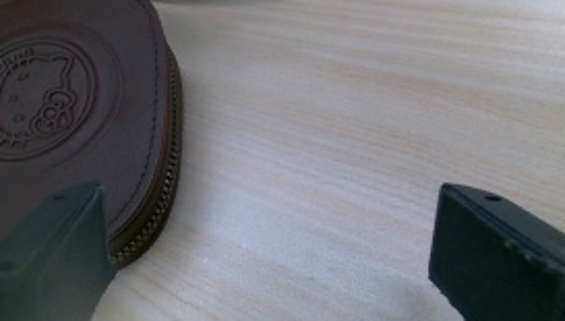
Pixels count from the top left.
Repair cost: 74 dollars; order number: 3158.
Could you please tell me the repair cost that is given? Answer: The repair cost given is 74 dollars.
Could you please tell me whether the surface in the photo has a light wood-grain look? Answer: Yes, the surface has a pale wood-grain look.
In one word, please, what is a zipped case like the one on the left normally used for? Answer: Storage
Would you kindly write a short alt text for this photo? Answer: A dark brown zipped case with an embossed design rests on a pale wooden surface, with dark gripper fingers at the lower edges.
The brown pouch located at column 40, row 119 is how far from the camera? A rough figure will do. Answer in a sentence. Answer: The distance between the camera and the brown pouch located at column 40, row 119 comes out to 139 mm.
